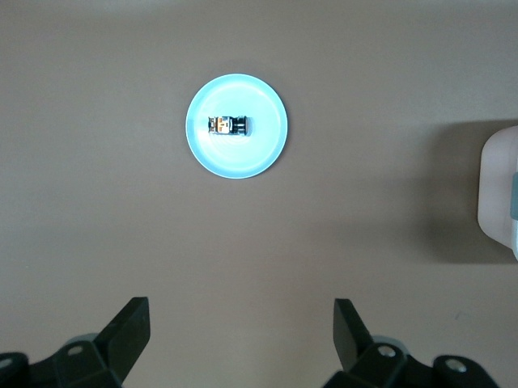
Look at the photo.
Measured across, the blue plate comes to 0.183 m.
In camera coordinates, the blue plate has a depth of 0.583 m.
